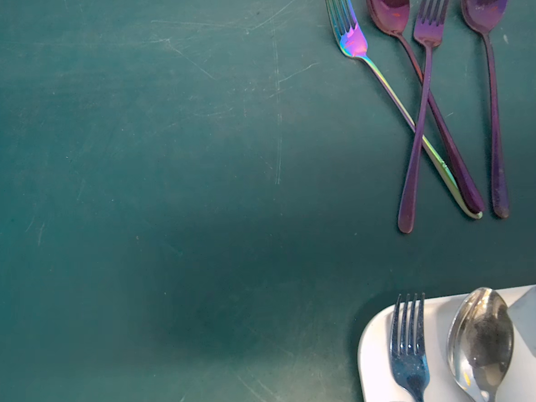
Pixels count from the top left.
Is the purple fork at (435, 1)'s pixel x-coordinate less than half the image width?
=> no
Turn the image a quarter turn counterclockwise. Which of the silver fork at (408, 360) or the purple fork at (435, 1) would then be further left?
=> the purple fork
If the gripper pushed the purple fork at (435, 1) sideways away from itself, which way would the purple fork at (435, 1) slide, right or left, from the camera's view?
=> right
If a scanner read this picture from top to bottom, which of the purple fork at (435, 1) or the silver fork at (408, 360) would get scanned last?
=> the silver fork
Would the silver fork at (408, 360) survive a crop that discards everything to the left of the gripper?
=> yes
